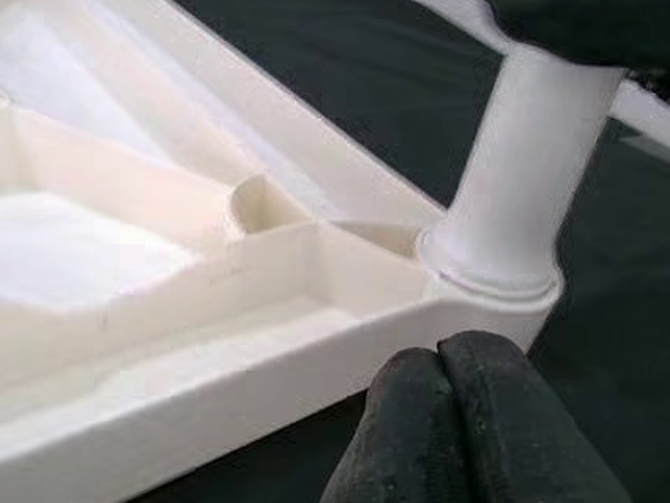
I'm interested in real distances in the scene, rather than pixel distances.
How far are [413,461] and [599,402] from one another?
0.678 feet

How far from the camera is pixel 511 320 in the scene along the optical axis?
0.207 metres

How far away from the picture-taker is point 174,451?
6.50 inches

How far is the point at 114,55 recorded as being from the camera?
0.356m

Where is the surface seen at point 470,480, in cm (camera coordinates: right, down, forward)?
(1.4, 2.4, 6.5)

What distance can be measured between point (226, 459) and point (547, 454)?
0.478ft

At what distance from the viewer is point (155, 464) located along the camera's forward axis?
16.4 centimetres

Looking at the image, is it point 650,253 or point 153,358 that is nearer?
point 153,358

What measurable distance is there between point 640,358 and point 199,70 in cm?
28.1

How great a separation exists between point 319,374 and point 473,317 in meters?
0.056

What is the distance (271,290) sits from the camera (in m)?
0.219

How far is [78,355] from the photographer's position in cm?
18.5

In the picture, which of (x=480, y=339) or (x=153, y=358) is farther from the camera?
(x=153, y=358)

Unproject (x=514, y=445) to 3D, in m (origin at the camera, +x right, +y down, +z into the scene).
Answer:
(0.019, 0.020, 0.064)

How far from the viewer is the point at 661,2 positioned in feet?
0.497

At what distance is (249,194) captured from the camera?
0.774ft

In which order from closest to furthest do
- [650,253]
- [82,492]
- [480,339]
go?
1. [480,339]
2. [82,492]
3. [650,253]

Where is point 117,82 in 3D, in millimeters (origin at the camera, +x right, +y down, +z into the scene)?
(-109, -85, 345)

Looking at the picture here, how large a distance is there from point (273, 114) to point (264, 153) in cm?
2.3

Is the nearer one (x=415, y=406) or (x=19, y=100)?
(x=415, y=406)

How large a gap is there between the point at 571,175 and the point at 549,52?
4.2cm

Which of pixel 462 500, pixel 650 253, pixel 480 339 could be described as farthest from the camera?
pixel 650 253

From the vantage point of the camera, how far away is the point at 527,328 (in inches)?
8.34
